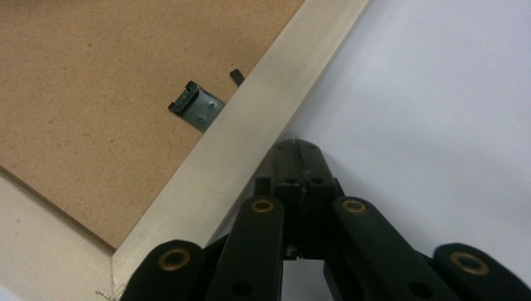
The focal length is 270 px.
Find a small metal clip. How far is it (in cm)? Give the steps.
Position in the image: (194, 105)
Endpoints: (186, 120), (206, 91)
Apparent size = √((206 − 186)² + (120 − 91)²) = 35 px
Actual size ≈ 1.8 cm
Distance = focal length × actual size / apparent size = 270 × 1.8 / 35 = 13.9 cm
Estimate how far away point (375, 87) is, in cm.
13.3
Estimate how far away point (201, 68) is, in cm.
14.7
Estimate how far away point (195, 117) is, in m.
0.134
